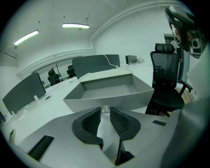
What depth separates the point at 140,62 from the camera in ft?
4.394

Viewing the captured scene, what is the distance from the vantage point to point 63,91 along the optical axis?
333 mm

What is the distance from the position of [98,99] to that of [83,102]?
4.2cm

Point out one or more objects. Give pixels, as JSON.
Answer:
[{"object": "black office chair", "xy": [165, 82]}, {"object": "small clear knob", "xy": [105, 111]}]

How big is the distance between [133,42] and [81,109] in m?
2.504

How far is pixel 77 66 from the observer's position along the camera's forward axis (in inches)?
18.54

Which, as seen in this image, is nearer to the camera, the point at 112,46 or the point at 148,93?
the point at 148,93

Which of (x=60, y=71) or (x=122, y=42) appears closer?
(x=122, y=42)

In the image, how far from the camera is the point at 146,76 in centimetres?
30.5

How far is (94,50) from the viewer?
3091 millimetres

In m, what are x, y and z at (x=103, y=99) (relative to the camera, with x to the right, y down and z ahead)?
(-0.005, 0.040, 0.116)

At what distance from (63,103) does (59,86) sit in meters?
0.536

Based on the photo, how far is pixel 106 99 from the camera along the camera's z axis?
0.379 ft

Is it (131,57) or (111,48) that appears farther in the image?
(111,48)

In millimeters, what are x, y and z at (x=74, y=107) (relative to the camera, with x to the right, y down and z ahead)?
(-94, 73, 129)

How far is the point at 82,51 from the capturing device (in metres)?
2.663

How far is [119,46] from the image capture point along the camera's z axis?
1.947 meters

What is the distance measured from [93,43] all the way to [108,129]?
4.170 meters
